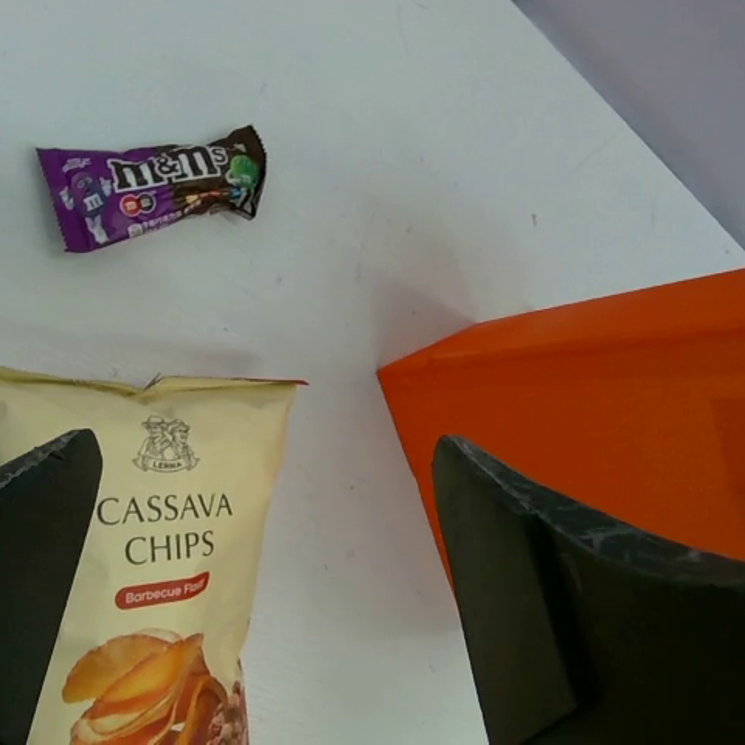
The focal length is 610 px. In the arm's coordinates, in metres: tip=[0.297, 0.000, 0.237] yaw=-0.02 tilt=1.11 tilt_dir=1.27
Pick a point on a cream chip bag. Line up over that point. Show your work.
Cream chip bag: pixel (143, 668)
Where the gripper would land: (124, 457)
Error right in the image ~ 0.010 m
Error up in the image ~ -0.087 m
Image right, in the arm's axes = (cos(yaw), sin(yaw)) = (cos(-0.02), sin(-0.02)) = (1.000, -0.020)
Image up, in the arm's axes = (-sin(yaw), cos(yaw)) = (0.020, 1.000)
Move = error right * image right + error up * image up = 0.010 * (1.000, -0.020) + (-0.087) * (0.020, 1.000) = (0.008, -0.087) m
Goal = tip + move = (0.297, 0.000) + (0.008, -0.087) = (0.305, -0.087) m
Distance to move = sqrt(0.008**2 + (-0.087)**2) = 0.087 m
Lined up already (within 0.02 m)? 0.087 >= 0.02, so no
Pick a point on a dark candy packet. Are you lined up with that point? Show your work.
Dark candy packet: pixel (112, 197)
Where the gripper would land: (124, 457)
Error right in the image ~ 0.002 m
Error up in the image ~ 0.145 m
Image right, in the arm's axes = (cos(yaw), sin(yaw)) = (cos(-0.02), sin(-0.02)) = (1.000, -0.020)
Image up, in the arm's axes = (-sin(yaw), cos(yaw)) = (0.020, 1.000)
Move = error right * image right + error up * image up = 0.002 * (1.000, -0.020) + 0.145 * (0.020, 1.000) = (0.005, 0.145) m
Goal = tip + move = (0.297, 0.000) + (0.005, 0.145) = (0.302, 0.145) m
Distance to move = sqrt(0.005**2 + 0.145**2) = 0.145 m
Lined up (within 0.02 m)? 0.145 >= 0.02, so no
